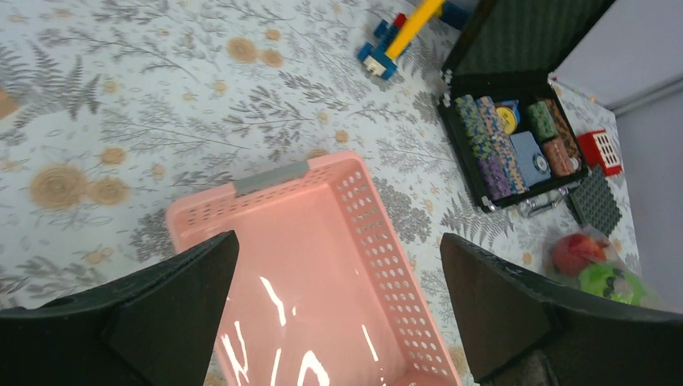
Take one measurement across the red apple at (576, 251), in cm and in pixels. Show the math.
Physical span ≈ 5.9 cm
Edges: (567, 235), (584, 267)
Span in the image = √((584 − 567)² + (267 − 235)²) = 36 px
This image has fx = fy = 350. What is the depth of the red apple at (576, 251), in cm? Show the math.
Depth = focal length × physical span / span in the image = 350 × 5.9 / 36 = 57.4 cm
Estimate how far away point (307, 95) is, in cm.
48.3
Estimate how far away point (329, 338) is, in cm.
40.1
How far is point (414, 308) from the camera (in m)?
0.39
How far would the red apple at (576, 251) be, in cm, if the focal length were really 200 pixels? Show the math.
Depth = focal length × physical span / span in the image = 200 × 5.9 / 36 = 32.8 cm
